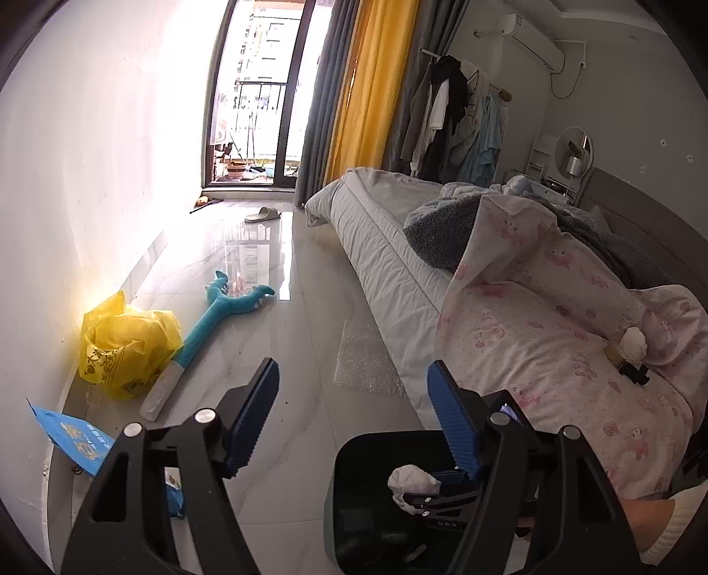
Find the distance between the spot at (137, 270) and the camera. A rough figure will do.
~0.85 m
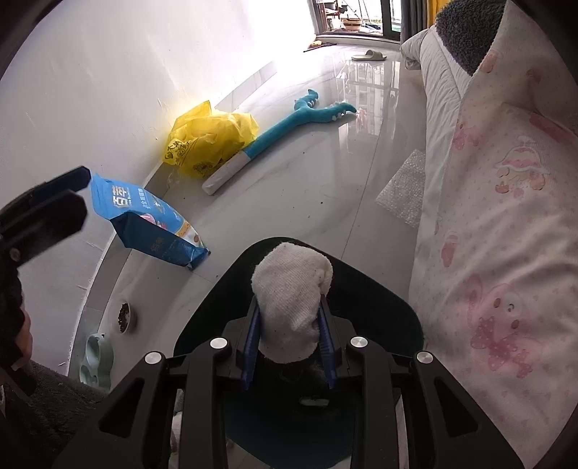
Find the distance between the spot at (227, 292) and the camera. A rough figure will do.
~0.24 m
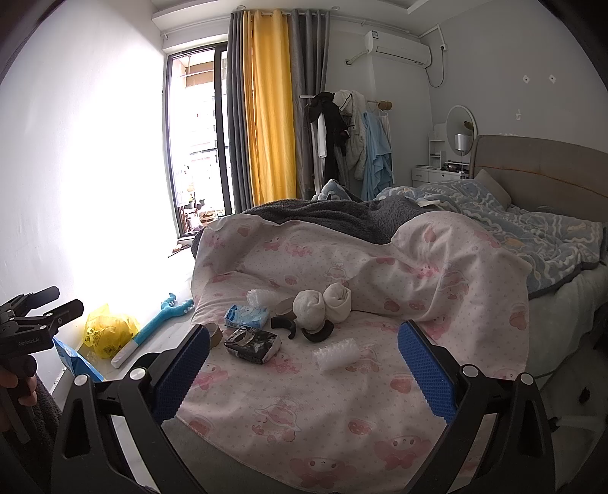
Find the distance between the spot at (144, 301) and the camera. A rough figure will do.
~1.30 m
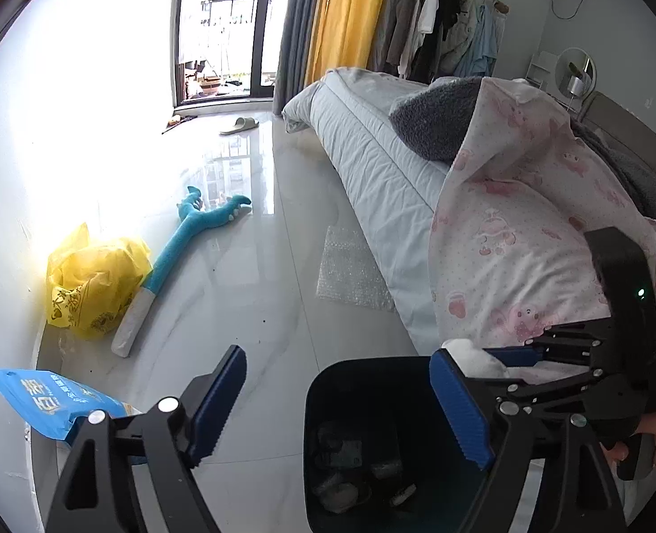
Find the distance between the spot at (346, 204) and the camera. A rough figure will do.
~0.98 m
